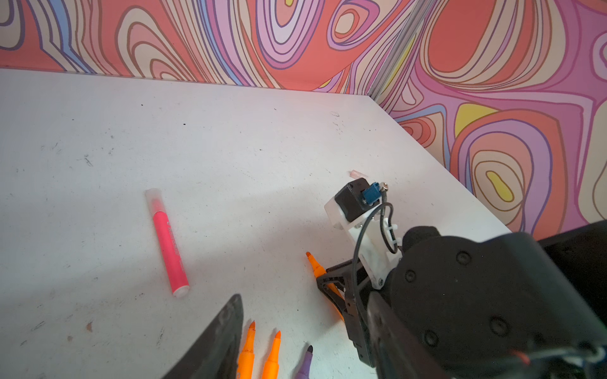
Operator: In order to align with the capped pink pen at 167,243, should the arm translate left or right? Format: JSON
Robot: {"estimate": "left"}
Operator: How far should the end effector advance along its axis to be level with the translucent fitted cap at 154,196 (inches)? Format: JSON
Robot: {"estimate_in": 7.0}
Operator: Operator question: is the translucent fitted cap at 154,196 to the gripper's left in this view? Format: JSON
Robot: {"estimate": true}
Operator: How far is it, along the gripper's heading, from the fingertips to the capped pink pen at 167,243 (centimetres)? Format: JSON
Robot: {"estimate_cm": 12.6}
